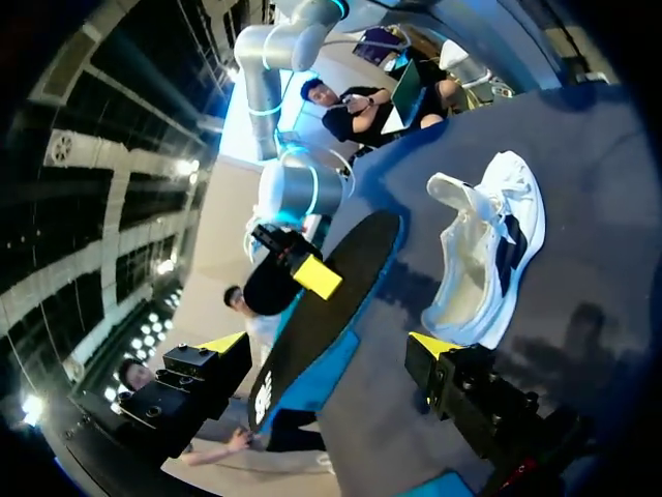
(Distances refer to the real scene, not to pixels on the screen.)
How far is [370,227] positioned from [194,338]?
2.622 metres

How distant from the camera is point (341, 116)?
4.373ft

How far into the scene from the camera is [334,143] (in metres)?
1.985

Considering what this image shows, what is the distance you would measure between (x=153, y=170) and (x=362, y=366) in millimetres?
5176

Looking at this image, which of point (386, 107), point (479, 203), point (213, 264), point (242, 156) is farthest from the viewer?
point (213, 264)

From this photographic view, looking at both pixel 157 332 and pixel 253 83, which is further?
pixel 157 332

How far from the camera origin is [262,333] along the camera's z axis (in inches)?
65.62

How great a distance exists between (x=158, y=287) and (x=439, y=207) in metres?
6.733

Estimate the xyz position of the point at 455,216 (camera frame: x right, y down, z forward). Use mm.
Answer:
(243, -70, 367)

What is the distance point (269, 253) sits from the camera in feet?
0.841

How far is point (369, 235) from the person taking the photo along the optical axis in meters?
0.178

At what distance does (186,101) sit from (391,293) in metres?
5.444

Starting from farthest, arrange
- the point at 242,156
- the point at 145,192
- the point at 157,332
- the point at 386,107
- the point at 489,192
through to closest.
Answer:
the point at 157,332, the point at 145,192, the point at 242,156, the point at 386,107, the point at 489,192

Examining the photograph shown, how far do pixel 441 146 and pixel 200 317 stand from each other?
106.91 inches

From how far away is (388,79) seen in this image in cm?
195.4

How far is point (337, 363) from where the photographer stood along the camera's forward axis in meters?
0.537

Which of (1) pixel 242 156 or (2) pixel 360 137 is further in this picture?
(1) pixel 242 156

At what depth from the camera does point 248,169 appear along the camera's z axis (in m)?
2.154

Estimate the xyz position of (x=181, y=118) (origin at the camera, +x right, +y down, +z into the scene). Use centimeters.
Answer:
(-326.8, -298.2, 332.3)

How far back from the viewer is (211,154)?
4.581 meters

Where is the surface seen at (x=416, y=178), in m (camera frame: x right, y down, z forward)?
(0.232, -0.199, 0.528)

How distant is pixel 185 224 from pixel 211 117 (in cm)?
291.4
